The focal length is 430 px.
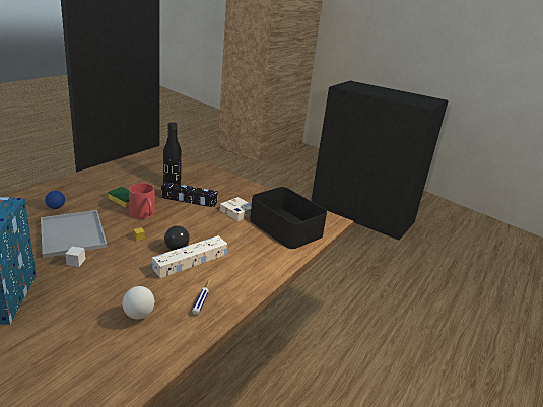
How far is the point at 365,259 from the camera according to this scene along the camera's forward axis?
2317 mm

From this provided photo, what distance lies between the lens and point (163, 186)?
1370 mm

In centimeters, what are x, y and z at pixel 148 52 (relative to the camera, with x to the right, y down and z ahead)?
(-64.9, -79.9, 215.8)

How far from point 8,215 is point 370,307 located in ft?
5.161

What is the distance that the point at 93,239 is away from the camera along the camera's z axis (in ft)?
3.735

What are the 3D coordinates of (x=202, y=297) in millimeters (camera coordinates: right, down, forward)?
(-157, 210, 969)

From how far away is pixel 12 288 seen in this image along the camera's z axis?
0.852 meters

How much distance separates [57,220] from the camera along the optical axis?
1.195 metres

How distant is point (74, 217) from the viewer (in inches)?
48.01

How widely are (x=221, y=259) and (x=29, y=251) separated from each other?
0.460m

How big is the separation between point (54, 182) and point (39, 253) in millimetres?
422

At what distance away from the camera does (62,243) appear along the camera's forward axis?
1105 millimetres

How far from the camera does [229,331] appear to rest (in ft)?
3.034
